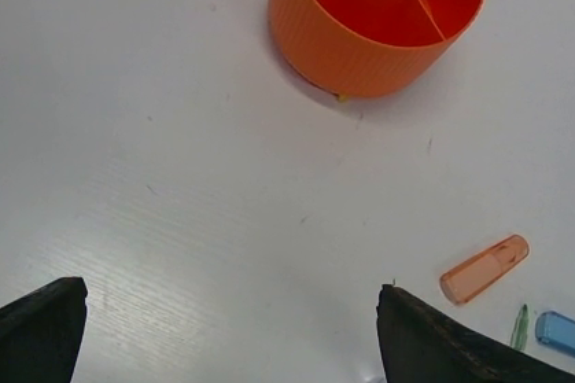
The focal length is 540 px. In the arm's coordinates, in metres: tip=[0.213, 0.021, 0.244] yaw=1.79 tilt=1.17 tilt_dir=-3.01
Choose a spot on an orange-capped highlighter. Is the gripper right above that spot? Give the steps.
Orange-capped highlighter: pixel (483, 269)
Where the gripper would land: (170, 350)
Error right in the image ≈ 0.240 m
Error up in the image ≈ 0.064 m
Image right, in the arm's axes = (cos(yaw), sin(yaw)) = (cos(1.79), sin(1.79)) = (-0.217, 0.976)
Image up, in the arm's axes = (-sin(yaw), cos(yaw)) = (-0.976, -0.217)
Move = error right · image right + error up · image up = 0.240 · (-0.217, 0.976) + 0.064 · (-0.976, -0.217) = (-0.115, 0.220) m
New position = tip + move = (0.213, 0.021) + (-0.115, 0.220) = (0.098, 0.241) m
Length of the move = √((-0.115)² + 0.220²) = 0.248 m
Lined up (within 0.02 m)? 0.248 ≥ 0.02, so no
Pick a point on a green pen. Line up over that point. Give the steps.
Green pen: pixel (519, 332)
Where the gripper would land: (170, 350)
Error right in the image ≈ 0.273 m
Error up in the image ≈ 0.018 m
Image right, in the arm's axes = (cos(yaw), sin(yaw)) = (cos(1.79), sin(1.79)) = (-0.217, 0.976)
Image up, in the arm's axes = (-sin(yaw), cos(yaw)) = (-0.976, -0.217)
Move = error right · image right + error up · image up = 0.273 · (-0.217, 0.976) + 0.018 · (-0.976, -0.217) = (-0.077, 0.263) m
New position = tip + move = (0.213, 0.021) + (-0.077, 0.263) = (0.136, 0.284) m
Length of the move = √((-0.077)² + 0.263²) = 0.274 m
Lined up before moving (within 0.02 m)? 0.274 ≥ 0.02, so no
